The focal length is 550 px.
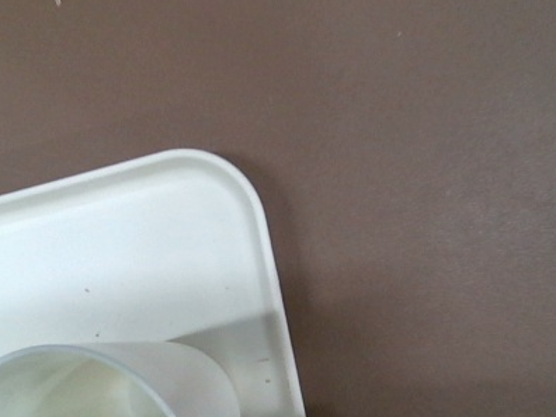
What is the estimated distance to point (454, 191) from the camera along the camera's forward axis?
0.200 meters

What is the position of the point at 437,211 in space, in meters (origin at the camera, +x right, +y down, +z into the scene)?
(0.057, 0.001, 0.200)

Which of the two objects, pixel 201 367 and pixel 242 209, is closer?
pixel 201 367

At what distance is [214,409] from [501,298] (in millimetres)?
108

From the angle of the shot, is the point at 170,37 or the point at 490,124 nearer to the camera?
the point at 490,124

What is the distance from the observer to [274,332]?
19.9cm

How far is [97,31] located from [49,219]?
0.267ft

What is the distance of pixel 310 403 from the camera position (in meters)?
0.200

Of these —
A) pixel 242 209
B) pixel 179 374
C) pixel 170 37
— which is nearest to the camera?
pixel 179 374

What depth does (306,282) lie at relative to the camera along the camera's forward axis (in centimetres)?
20.5

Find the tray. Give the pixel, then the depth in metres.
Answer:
(80, 266), 0.215 metres

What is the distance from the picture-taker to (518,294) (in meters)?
0.193

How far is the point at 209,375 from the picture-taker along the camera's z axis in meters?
0.181

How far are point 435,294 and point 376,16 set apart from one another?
0.347ft

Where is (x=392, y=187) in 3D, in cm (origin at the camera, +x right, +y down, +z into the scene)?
(4.2, -0.7, 20.3)

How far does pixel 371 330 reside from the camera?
0.654 ft

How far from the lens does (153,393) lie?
5.01 inches

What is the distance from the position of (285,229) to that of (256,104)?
0.050m
